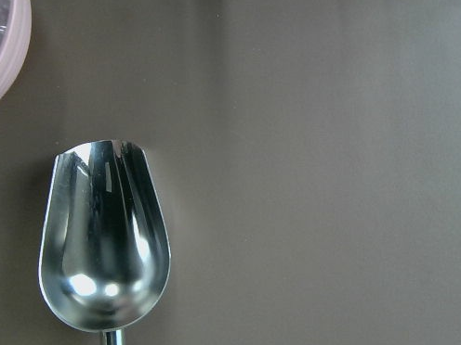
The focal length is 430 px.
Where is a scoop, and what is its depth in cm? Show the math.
Pixel: (106, 255)
Edges: (40, 255), (168, 272)
Size in the image = sqrt((168 - 40)^2 + (272 - 255)^2) = 129 px
Physical size: about 9.6 cm
Depth = focal length * physical size / size in the image = 430 * 9.6 / 129 = 32.0 cm
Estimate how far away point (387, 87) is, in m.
0.374
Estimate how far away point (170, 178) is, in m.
0.362
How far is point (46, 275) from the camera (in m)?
0.319
